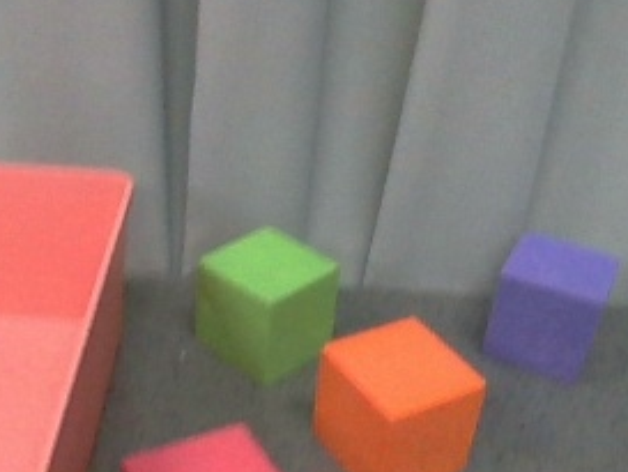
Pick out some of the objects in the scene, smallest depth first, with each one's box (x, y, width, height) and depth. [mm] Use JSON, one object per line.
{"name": "green cube", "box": [196, 228, 142, 157], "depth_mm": 526}
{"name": "purple block", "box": [483, 235, 136, 147], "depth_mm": 545}

